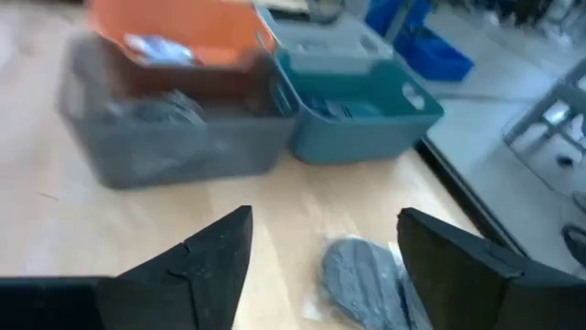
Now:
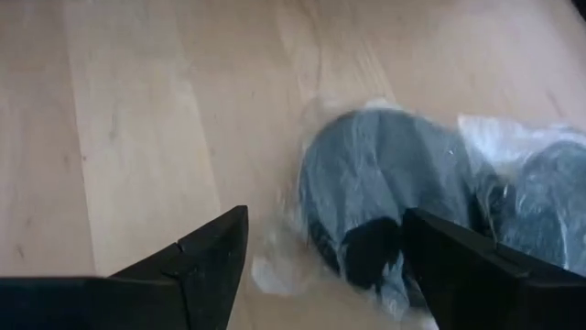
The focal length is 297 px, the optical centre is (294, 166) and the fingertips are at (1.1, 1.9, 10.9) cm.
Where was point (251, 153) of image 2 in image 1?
[295, 258]
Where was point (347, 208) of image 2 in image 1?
[343, 281]
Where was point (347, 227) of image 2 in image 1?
[345, 293]
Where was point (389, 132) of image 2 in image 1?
[358, 248]
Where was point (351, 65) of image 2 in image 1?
[338, 218]
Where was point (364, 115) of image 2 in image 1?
[346, 241]
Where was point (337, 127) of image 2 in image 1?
[335, 246]
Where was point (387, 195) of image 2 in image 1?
[362, 277]
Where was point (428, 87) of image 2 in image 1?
[375, 228]
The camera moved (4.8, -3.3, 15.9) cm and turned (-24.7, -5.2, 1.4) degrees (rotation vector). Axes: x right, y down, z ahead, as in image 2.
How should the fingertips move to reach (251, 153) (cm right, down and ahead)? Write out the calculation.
Same point in image 1: (295, 258)
Lens distortion: small
Corrected for the turn = (295, 258) rotated by (24.7, 5.2, -1.4) degrees = (323, 127)
Disparity in x = 323 - 251 = 72 px
Pixels from centre = 323 - 294 = 29 px
Depth = (focal length * move right - pixels from centre * move ahead) / disparity = (297 * 4.8 - 29 * 15.9) / 72 = (1425.6 - 461.1) / 72 = 964.5 / 72 = 13.4 cm
Right of the camera = (x - centre x) * depth / focal length = (251 - 294) * 13.4 / 297 = -1.9 cm
Down from the camera = (y - centre y) * depth / focal length = (153 - 166) * 13.4 / 297 = -0.6 cm
From the fingertips = (right, down, depth) - fingertips = (-1.9, -0.6, 13.4) - (1.1, 1.9, 10.9) = (-3.0, -2.5, 2.5) cm
Between the fingers? no
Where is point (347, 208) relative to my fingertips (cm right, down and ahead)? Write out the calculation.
Same point in image 1: (343, 281)
Lens distortion: small
Corrected for the turn = (343, 281) rotated by (24.7, 5.2, -1.4) degrees = (369, 147)
Disparity in y = 147 - 208 = -61 px
Pixels from centre = 147 - 166 = -19 px
Depth = (focal length * move down - pixels from centre * move ahead) / disparity = (297 * (-3.3) - (-19) * 15.9) / (-61) = (-980.1 - (-302.1)) / (-61) = -678 / (-61) = 11.1 cm
Right of the camera = (x - centre x) * depth / focal length = (347 - 294) * 11.1 / 297 = 2.0 cm
Down from the camera = (y - centre y) * depth / focal length = (208 - 166) * 11.1 / 297 = 1.6 cm
From the fingertips = (right, down, depth) - fingertips = (2.0, 1.6, 11.1) - (1.1, 1.9, 10.9) = (0.9, -0.3, 0.2) cm
Between the fingers? yes
